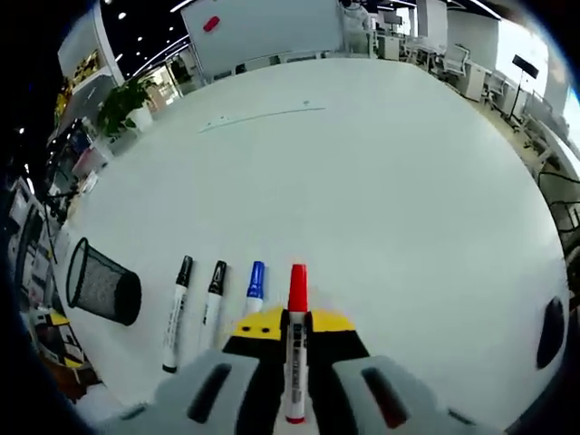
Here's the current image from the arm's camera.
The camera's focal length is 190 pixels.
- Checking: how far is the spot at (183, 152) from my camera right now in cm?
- around 32.2 cm
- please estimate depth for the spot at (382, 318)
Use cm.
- around 12.4 cm
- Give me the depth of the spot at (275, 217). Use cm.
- around 19.3 cm
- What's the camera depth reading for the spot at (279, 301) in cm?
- around 14.6 cm
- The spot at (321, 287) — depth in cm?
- around 14.7 cm
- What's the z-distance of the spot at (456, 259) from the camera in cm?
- around 13.2 cm
